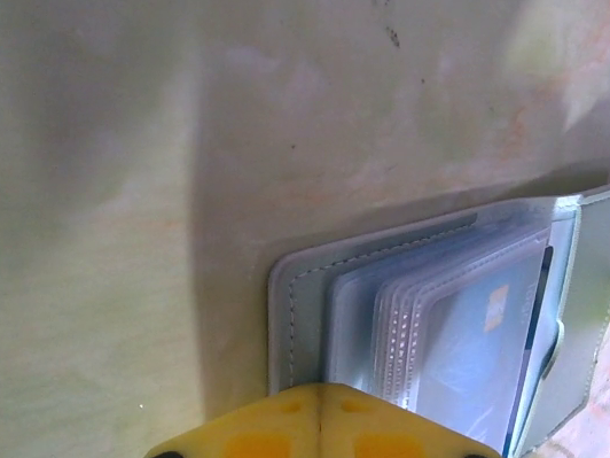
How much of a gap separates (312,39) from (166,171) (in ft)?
0.103

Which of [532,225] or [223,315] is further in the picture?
[532,225]

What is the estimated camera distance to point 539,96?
0.116 meters

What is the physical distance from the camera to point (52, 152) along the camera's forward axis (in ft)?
0.183

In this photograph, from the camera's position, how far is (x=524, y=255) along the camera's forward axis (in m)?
0.107

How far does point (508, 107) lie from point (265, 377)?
8.5 cm

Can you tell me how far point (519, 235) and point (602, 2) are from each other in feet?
0.234

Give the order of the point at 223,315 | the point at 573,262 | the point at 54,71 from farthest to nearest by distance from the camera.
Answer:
1. the point at 573,262
2. the point at 223,315
3. the point at 54,71

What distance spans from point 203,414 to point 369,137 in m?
0.060

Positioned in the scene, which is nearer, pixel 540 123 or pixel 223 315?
pixel 223 315

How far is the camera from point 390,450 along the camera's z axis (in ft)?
0.225

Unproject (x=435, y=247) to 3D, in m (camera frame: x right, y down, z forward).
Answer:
(0.029, 0.004, 0.099)

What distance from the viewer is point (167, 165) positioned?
65 mm

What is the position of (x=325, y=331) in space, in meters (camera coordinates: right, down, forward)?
(0.004, 0.020, 0.086)

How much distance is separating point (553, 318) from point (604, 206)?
3.9 cm

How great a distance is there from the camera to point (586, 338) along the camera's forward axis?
16.4 centimetres

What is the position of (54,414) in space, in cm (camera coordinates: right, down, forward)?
(-3.6, 2.7, 6.5)

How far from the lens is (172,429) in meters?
0.078

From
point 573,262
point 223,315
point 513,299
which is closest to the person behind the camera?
point 223,315

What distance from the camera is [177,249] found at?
69 mm

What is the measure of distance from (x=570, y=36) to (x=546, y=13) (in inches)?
0.57

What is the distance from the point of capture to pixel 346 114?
0.265ft

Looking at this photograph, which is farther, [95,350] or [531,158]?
[531,158]
